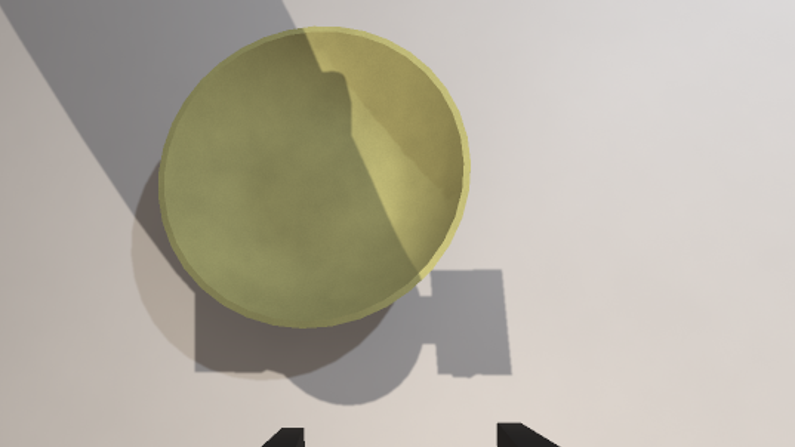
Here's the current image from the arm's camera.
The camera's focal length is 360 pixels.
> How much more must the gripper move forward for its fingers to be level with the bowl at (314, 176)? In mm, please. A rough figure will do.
68
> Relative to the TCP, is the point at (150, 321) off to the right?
no
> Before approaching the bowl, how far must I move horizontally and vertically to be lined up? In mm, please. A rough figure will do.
39 left, 103 up
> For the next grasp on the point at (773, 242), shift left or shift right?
right
